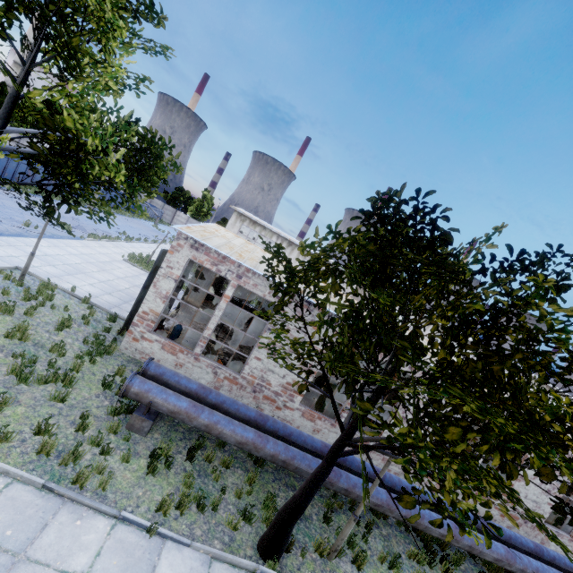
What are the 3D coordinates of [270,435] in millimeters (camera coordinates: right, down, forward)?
(-487, 4638, 8914)

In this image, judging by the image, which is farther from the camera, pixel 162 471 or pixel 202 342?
pixel 202 342

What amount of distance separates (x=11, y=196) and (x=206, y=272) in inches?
656

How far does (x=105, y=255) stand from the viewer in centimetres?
2019

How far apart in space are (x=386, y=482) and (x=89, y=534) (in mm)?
8271

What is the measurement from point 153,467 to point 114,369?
409 centimetres

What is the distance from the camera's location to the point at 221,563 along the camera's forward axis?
5.73m

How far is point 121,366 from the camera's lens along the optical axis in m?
9.37

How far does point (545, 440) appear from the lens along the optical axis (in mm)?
2916

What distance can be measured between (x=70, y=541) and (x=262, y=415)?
5.08 meters

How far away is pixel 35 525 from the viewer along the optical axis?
15.8 ft

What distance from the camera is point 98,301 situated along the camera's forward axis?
13391 mm

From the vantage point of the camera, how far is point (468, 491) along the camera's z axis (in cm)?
436

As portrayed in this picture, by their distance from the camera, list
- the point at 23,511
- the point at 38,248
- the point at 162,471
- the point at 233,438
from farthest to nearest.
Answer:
the point at 38,248 > the point at 233,438 > the point at 162,471 > the point at 23,511

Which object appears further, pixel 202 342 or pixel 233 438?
pixel 202 342

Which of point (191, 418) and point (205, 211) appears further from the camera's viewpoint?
point (205, 211)

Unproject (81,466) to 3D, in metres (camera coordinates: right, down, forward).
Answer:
(-4.36, 3.83, 6.11)

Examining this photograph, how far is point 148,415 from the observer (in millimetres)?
7648

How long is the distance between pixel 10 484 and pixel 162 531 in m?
2.86

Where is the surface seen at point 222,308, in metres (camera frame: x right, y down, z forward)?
(-2.38, 0.81, 10.64)

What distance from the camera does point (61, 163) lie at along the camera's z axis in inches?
247

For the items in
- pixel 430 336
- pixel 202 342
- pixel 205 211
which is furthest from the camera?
pixel 205 211

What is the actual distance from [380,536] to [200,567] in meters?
5.89
